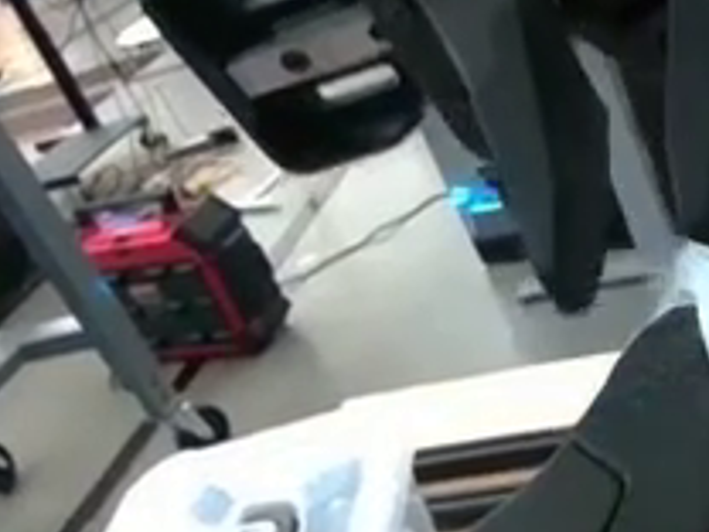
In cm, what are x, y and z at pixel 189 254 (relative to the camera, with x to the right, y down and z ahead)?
(-37.4, -3.5, 285.7)

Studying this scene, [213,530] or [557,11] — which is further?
[213,530]

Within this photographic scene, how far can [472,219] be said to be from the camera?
278.9 cm

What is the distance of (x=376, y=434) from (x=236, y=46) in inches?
19.96

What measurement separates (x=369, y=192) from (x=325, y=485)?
2.889 meters

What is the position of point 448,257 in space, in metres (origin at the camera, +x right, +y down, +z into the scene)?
(0.255, -0.023, 2.959)

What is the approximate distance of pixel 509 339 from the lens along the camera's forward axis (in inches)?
98.04

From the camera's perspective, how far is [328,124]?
0.755 feet

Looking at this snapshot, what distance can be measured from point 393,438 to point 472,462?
201 millimetres

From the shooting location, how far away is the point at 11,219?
7.804 feet

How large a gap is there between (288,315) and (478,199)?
611mm

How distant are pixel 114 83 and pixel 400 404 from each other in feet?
12.867

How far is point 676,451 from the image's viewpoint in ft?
0.235

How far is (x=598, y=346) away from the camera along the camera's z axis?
90.56 inches

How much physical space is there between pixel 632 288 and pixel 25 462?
1.544 metres

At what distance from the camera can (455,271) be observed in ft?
9.403

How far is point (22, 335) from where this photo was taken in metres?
2.644

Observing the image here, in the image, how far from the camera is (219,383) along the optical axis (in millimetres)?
2912

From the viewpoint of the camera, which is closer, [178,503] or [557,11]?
[557,11]

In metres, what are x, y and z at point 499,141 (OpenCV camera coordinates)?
(0.022, -0.019, 0.166)
